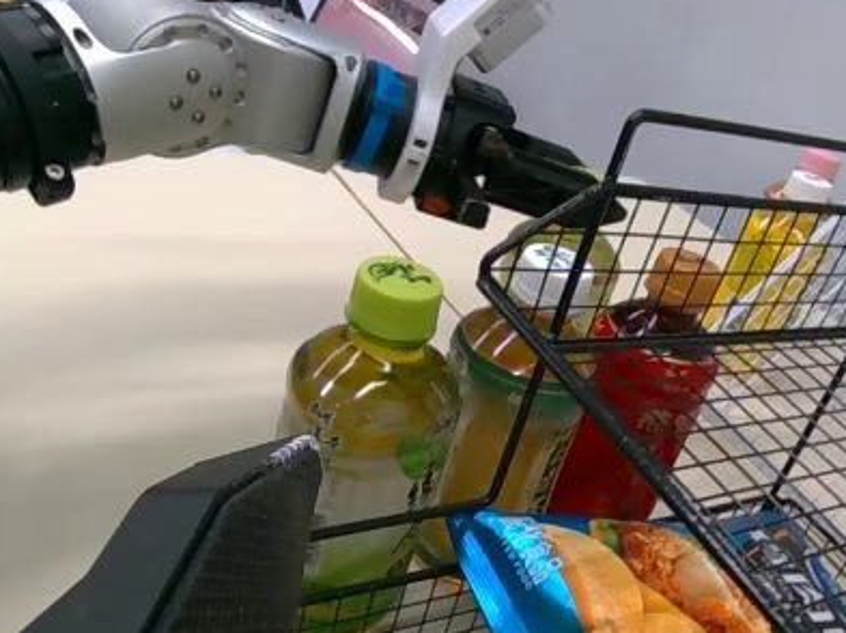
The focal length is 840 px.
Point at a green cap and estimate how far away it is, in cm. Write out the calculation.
Pixel: (397, 293)
Endpoints: (351, 288), (437, 312)
Size in pixels = sqrt((437 - 351)^2 + (312 - 288)^2) = 89 px
True size: about 2.8 cm
Depth = focal length * true size / size in pixels = 840 * 2.8 / 89 = 26.4 cm
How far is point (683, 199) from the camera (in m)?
0.249
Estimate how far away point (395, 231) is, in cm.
64.8
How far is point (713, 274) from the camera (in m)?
0.354
